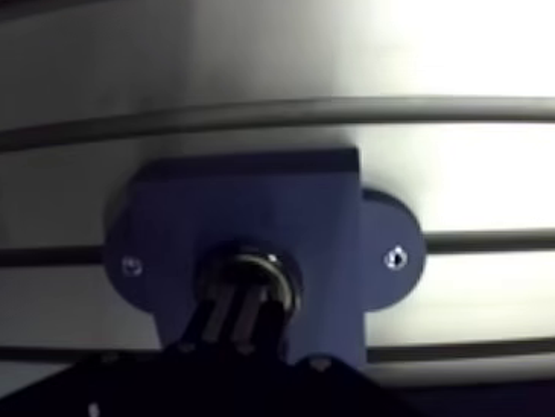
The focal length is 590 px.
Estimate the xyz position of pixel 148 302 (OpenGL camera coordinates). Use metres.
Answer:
(-0.050, -0.035, -0.217)

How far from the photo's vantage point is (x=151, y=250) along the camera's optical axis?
19.2cm

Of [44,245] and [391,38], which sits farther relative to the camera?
[44,245]

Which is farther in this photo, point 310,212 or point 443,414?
point 443,414

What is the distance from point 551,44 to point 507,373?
0.450ft

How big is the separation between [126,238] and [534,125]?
150 millimetres

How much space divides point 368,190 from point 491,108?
2.06 inches

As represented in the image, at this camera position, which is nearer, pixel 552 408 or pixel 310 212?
pixel 310 212

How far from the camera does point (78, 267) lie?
0.23 m

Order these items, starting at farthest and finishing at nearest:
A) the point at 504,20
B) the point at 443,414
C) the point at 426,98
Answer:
the point at 443,414 > the point at 426,98 > the point at 504,20

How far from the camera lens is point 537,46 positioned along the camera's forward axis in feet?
0.58

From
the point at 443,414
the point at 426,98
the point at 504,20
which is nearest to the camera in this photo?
the point at 504,20

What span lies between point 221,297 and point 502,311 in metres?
0.12

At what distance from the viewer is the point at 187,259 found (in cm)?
19.2

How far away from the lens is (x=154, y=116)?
8.15 inches

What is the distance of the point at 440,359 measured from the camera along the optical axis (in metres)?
0.23

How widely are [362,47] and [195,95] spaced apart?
58mm

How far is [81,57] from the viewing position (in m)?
0.19

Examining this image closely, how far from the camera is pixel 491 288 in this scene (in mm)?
212

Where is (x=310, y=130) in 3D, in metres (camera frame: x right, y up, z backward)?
(0.011, 0.027, -0.197)

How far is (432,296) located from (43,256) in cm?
16.1

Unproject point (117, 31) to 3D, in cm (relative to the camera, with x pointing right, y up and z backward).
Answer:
(-5.6, 6.1, -18.9)

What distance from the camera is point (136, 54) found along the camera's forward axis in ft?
0.63
